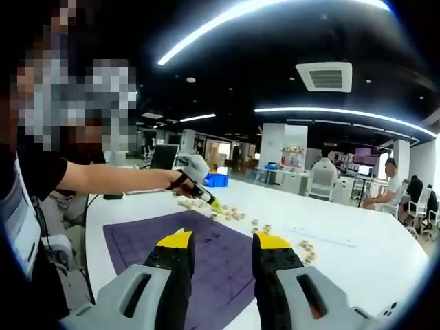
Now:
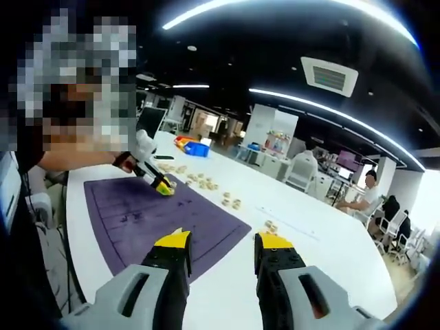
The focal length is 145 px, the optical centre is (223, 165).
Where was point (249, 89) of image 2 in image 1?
[255, 110]
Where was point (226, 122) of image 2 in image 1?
[239, 147]
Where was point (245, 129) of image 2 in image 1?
[258, 151]
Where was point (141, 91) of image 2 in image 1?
[150, 129]
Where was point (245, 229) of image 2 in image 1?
hidden
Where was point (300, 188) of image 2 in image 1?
[324, 198]
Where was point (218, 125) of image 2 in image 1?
[232, 152]
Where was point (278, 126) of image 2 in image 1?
[290, 140]
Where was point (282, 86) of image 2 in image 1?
[285, 100]
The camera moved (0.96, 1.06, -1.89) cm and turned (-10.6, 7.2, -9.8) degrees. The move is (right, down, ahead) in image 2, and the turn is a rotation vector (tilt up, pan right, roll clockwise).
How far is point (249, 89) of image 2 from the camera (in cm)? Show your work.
Same point in image 1: (255, 110)
Lens distortion: too large to triangulate
Estimated depth ≈ 405.4 cm
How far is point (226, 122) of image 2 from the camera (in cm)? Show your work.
Same point in image 1: (239, 147)
Lens distortion: small
Without the rotation = (239, 147) rotated by (10.6, -7.2, 9.8) degrees = (226, 121)
Disparity in y = 121 - 122 = -1 px, too small to triangulate
Estimated depth ≈ 518.7 cm
